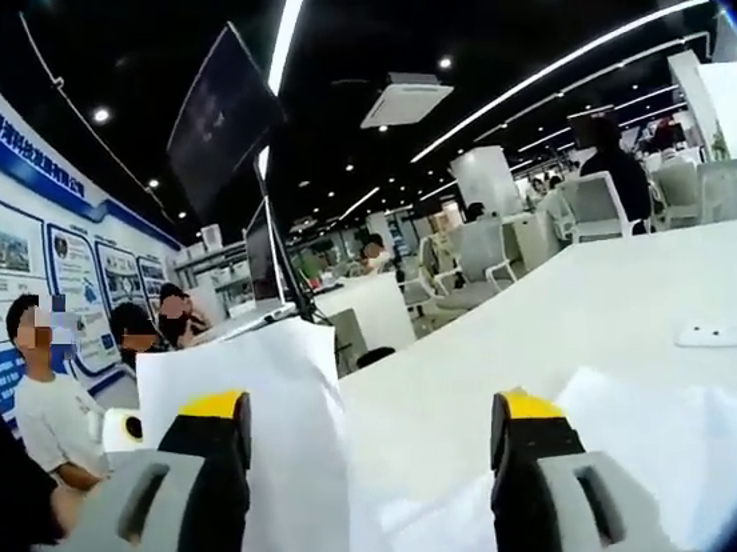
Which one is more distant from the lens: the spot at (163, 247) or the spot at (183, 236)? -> the spot at (183, 236)
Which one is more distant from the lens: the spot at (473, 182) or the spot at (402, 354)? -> the spot at (473, 182)
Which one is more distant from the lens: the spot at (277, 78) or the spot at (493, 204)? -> the spot at (493, 204)
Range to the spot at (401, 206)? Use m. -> 4.94 m
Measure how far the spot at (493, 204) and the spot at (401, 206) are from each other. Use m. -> 1.92 m
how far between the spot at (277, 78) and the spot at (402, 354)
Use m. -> 2.33 m
